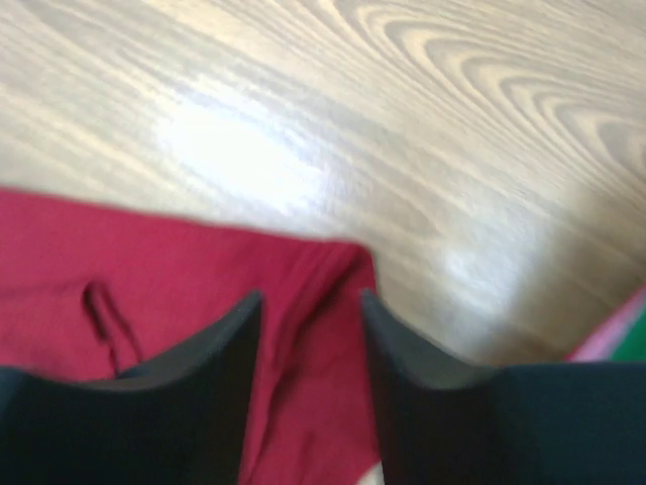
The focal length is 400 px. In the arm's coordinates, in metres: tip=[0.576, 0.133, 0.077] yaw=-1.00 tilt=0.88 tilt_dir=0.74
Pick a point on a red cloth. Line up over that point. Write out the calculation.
Red cloth: at (104, 287)
Going straight down, the gripper lands at: (331, 283)
Offset right in the image ≈ -0.131 m
Offset up in the image ≈ -0.005 m
Image right, in the arm's axes = (cos(yaw), sin(yaw)) = (cos(-1.00), sin(-1.00)) = (0.540, -0.841)
Image up, in the arm's axes = (-sin(yaw), cos(yaw)) = (0.841, 0.540)
Move = offset right × image right + offset up × image up = -0.131 × (0.540, -0.841) + (-0.005) × (0.841, 0.540) = (-0.075, 0.107) m
Goal = tip + move = (0.576, 0.133) + (-0.075, 0.107) = (0.501, 0.240) m
Distance to move = √((-0.075)² + 0.107²) = 0.131 m
Already lined up (within 0.02 m)? 0.131 ≥ 0.02, so no
